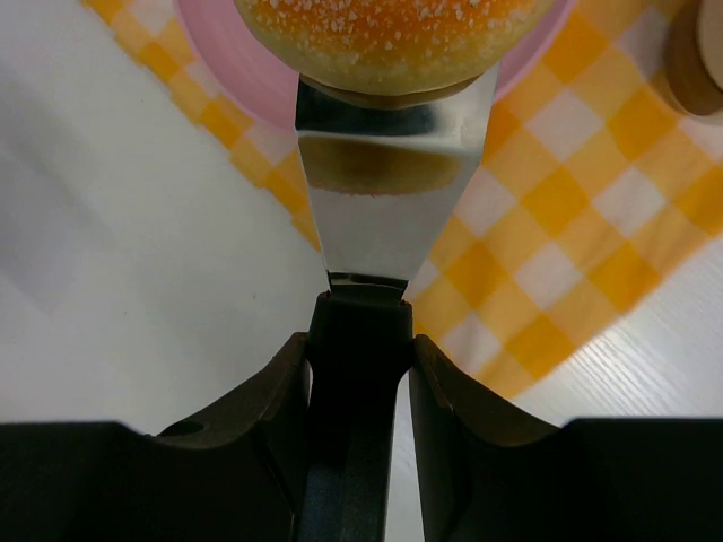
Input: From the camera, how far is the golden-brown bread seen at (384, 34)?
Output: About 6.2 cm.
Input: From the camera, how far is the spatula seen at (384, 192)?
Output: About 10.3 cm.
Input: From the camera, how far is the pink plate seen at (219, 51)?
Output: About 23.0 cm.
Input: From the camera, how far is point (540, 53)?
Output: About 19.2 cm.
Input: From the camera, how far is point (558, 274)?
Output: About 22.0 cm.
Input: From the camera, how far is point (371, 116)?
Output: About 8.4 cm.
